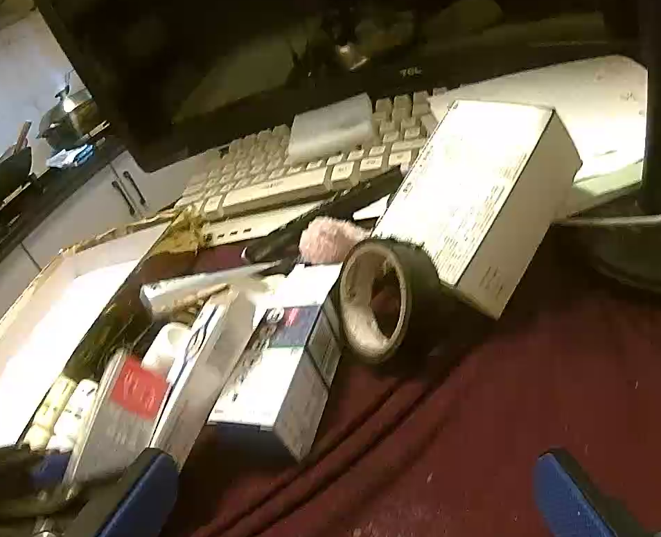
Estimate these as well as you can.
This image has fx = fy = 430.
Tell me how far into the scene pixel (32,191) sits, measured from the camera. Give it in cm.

Somewhere near 110.4 cm.

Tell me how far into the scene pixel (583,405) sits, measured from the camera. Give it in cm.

Somewhere near 14.3 cm.

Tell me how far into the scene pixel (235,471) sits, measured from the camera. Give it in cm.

Somewhere near 17.6 cm.

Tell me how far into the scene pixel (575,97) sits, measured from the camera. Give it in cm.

Somewhere near 25.8 cm.

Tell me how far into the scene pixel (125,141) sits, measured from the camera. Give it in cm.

Somewhere near 49.3 cm.

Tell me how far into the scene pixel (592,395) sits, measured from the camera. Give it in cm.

Somewhere near 14.5 cm.

